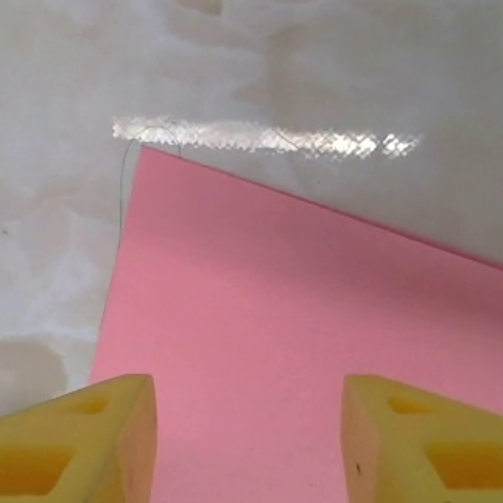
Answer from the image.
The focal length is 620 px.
Q1. Given the gripper's current pointing direction, how far ahead of the fingertips is the paper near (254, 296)? Roughly is fine. Reply in plain English.
A1. Something like 37 millimeters.

